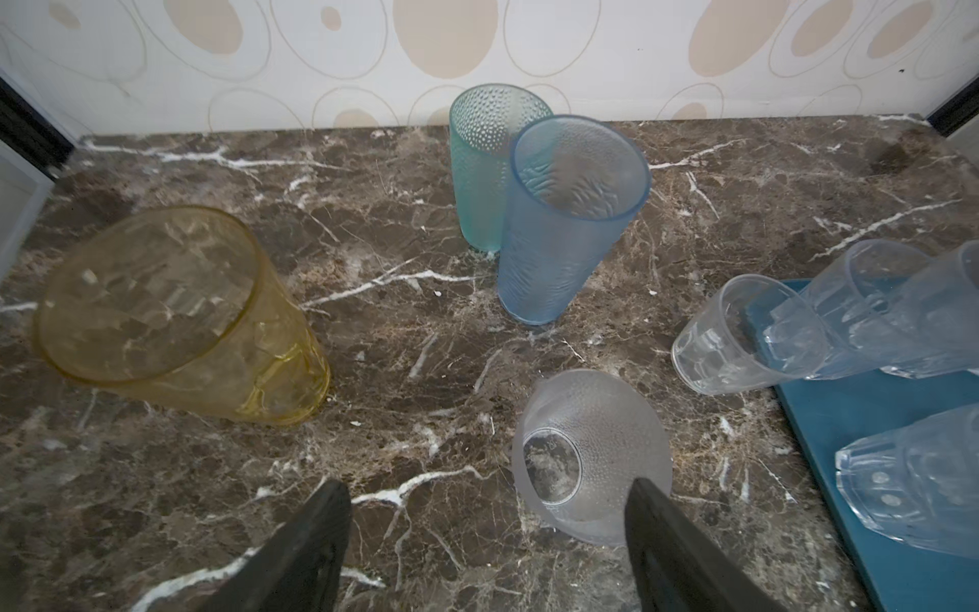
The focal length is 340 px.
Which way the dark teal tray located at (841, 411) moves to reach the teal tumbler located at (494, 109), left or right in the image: left.
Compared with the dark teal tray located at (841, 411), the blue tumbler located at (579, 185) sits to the left in the photo.
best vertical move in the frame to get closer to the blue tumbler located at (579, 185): up
